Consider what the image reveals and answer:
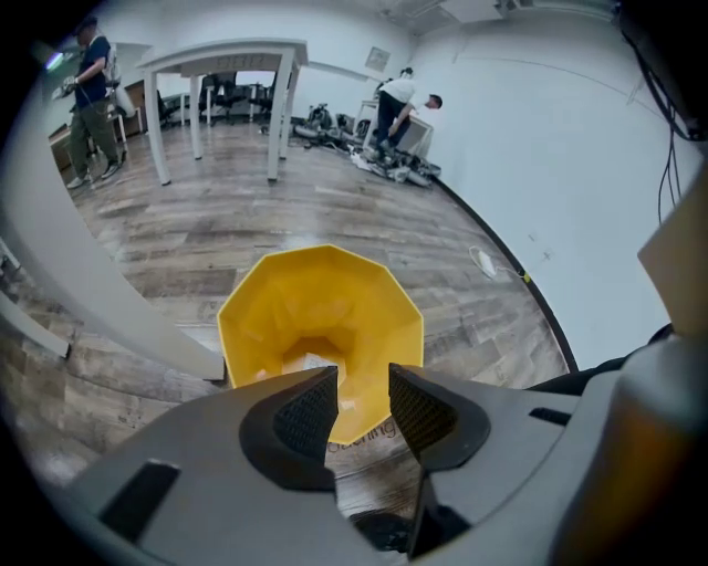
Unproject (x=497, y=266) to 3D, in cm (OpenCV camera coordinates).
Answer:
(112.1, -14.4, 117.7)

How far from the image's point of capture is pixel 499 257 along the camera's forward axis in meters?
1.348

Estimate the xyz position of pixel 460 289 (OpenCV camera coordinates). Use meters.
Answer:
(0.510, 0.026, 0.801)

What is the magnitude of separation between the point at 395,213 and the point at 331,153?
1.266 meters

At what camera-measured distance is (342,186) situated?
42.28 inches

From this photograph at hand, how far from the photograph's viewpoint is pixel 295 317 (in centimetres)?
33.0

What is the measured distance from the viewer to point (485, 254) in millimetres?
1130

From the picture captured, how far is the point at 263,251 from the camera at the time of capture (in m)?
0.551

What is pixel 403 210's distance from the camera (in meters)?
1.132

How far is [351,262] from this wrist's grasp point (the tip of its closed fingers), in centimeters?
17.0

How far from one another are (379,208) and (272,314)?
979 millimetres

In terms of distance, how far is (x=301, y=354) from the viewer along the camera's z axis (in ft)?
1.308

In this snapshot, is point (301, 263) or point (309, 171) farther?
point (309, 171)

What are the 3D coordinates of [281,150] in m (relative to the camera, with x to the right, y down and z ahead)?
(-0.673, -1.112, 1.099)

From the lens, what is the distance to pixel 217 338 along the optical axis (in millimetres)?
344

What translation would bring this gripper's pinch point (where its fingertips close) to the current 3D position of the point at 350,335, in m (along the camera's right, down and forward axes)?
(-0.037, 0.067, 0.273)

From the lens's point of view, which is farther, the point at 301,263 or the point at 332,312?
the point at 332,312

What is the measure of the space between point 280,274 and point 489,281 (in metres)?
1.227

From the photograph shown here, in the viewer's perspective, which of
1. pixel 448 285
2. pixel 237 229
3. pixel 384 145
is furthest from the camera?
pixel 384 145

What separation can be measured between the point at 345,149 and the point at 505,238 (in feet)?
6.975

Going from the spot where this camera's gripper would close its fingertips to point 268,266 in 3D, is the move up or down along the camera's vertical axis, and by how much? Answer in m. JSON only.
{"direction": "up", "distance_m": 0.076}

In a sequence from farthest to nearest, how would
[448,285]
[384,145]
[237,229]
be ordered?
1. [384,145]
2. [448,285]
3. [237,229]

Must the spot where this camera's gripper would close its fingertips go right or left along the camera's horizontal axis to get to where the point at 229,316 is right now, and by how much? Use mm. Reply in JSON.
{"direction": "left", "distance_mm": 148}

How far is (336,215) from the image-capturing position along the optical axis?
829mm

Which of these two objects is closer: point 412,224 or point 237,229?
point 237,229

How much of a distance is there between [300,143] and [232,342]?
230.9 cm

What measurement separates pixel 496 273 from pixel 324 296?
135.0 centimetres
